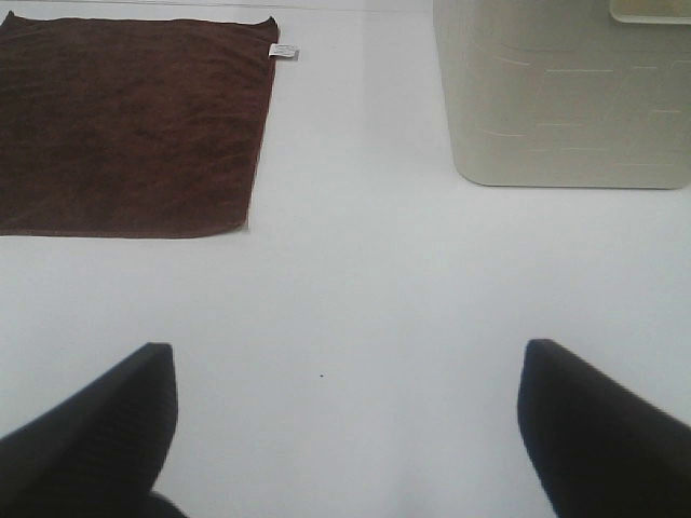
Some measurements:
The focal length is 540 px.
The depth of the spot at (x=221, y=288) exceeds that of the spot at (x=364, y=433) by 2.7in.
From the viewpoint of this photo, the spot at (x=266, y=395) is 14.6in away.
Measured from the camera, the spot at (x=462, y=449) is 13.7in away.
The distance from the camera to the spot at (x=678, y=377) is 14.9in.
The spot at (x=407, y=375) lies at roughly 14.9in from the camera.
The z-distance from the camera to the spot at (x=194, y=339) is 15.6in.
